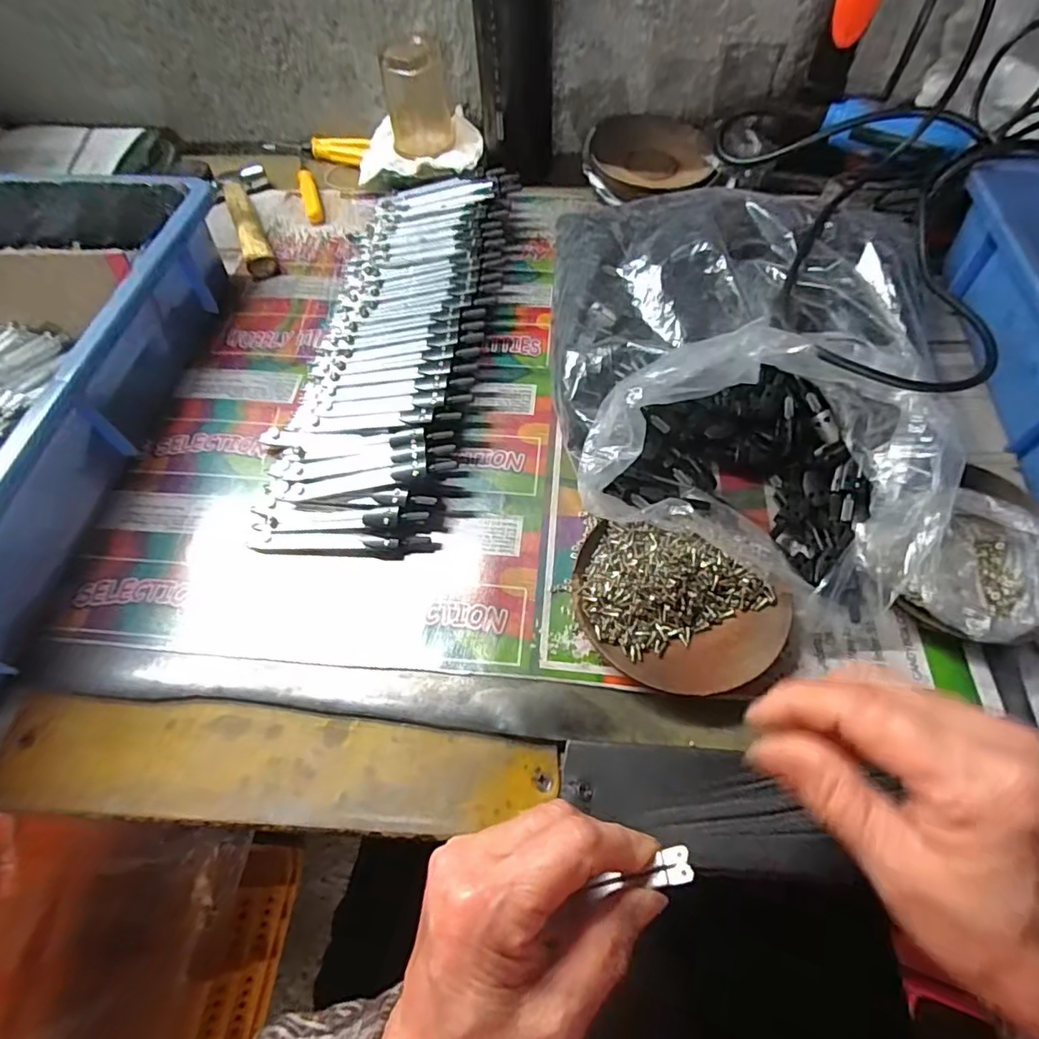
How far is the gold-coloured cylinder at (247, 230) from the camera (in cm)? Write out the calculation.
Endpoints: (226, 180), (266, 280)
True size ~ 9.7 cm
Size in pixels = sqrt((266 - 226)**2 + (280 - 180)**2) = 108 px
Focal length ~ 560 px
Distance = focal length * true size / size in pixels = 560 * 9.7 / 108 = 50.3 cm
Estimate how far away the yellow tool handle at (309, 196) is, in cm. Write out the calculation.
Endpoints: (302, 167), (318, 225)
True size ~ 5.7 cm
Size in pixels = sqrt((318 - 302)**2 + (225 - 167)**2) = 60 px
Distance = focal length * true size / size in pixels = 560 * 5.7 / 60 = 53.2 cm
